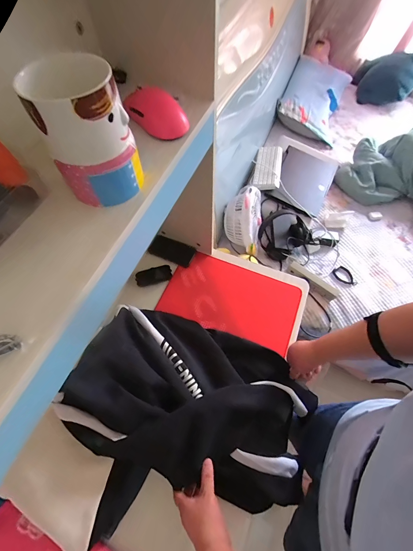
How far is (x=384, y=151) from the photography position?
137.3 centimetres

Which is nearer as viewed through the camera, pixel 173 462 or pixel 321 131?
pixel 173 462

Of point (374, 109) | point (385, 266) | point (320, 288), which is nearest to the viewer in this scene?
point (320, 288)

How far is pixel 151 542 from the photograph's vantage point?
1.829 ft

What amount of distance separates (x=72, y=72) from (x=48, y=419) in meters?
0.558

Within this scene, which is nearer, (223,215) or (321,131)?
(223,215)

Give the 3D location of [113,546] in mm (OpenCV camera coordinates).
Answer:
(-194, 564, 533)

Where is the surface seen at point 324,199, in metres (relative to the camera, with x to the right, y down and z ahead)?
(0.589, -0.379, 1.273)

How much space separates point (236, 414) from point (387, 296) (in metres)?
0.872

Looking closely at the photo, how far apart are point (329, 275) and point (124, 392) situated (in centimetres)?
91.9

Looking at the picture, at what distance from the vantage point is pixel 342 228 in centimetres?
122.3

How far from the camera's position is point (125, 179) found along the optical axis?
0.302 meters

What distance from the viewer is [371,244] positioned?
118.7cm

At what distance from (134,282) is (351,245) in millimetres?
992

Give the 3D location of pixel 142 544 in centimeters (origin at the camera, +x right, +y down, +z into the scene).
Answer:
(-13.7, 58.0, 55.2)

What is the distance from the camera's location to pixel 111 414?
50.9cm

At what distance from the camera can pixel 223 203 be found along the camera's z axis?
1030mm

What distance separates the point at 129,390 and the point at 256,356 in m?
0.329

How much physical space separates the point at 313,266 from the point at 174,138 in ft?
2.972

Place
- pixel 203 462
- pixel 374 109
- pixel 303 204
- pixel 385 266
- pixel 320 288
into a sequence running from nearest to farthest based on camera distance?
pixel 203 462 < pixel 320 288 < pixel 385 266 < pixel 303 204 < pixel 374 109

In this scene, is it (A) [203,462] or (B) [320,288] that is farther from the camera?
(B) [320,288]

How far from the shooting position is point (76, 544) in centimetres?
44.3

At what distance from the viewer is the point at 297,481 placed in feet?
2.037
